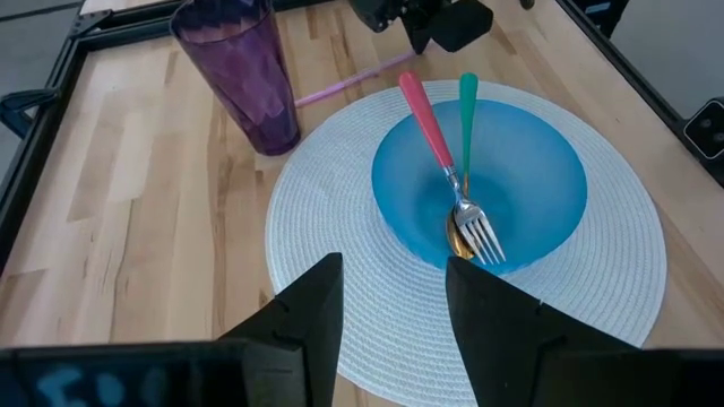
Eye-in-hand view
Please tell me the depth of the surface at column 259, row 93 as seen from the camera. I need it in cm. 34.7cm
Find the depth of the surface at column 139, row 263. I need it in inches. 14.5in
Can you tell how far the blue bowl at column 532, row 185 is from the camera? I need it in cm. 33.8cm
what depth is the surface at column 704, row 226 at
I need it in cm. 32.6cm
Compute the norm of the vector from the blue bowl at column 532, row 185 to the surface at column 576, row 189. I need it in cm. 4.9cm
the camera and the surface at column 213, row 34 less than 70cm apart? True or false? true
